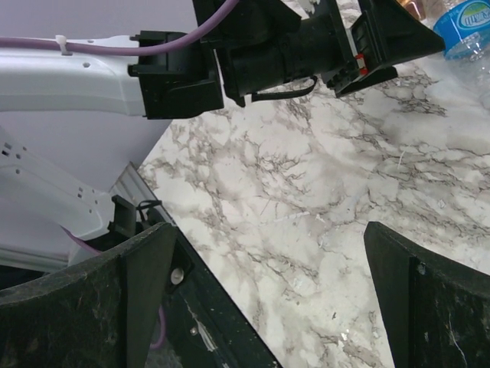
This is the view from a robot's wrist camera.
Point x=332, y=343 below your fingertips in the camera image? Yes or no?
Yes.
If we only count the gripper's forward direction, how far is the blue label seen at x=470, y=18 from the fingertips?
The blue label seen at x=470, y=18 is 289 mm ahead.
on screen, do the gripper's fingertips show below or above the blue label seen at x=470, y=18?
In the 2D image, the gripper's fingertips are below the blue label seen at x=470, y=18.
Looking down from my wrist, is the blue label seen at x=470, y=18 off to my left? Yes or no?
No.
